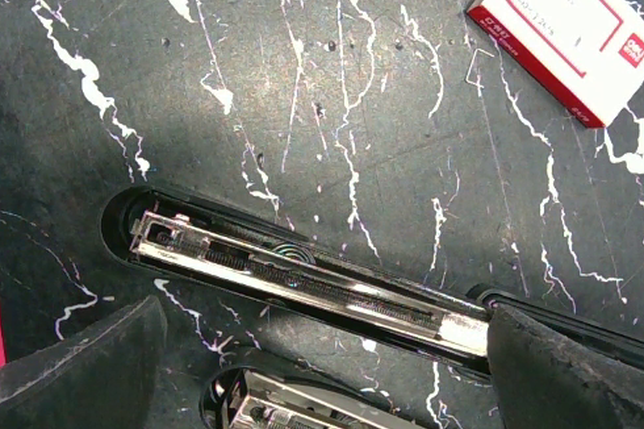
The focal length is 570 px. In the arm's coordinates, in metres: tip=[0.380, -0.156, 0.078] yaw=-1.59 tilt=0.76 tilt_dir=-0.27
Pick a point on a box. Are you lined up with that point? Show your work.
Box: at (551, 9)
Spot straight below the gripper: (298, 285)
Error right in the picture ≈ 0.094 m
Error up in the picture ≈ 0.093 m
Picture right, in the arm's axes = (cos(yaw), sin(yaw)) = (cos(-1.59), sin(-1.59)) = (-0.019, -1.000)
Picture up, in the arm's axes = (-sin(yaw), cos(yaw)) = (1.000, -0.019)
Move = error right × picture right + error up × picture up = 0.094 × (-0.019, -1.000) + 0.093 × (1.000, -0.019) = (0.091, -0.096) m
Target = tip + move = (0.380, -0.156) + (0.091, -0.096) = (0.471, -0.252) m
Distance to move = √(0.091² + (-0.096)²) = 0.132 m
Lined up (within 0.02 m)? 0.132 ≥ 0.02, so no
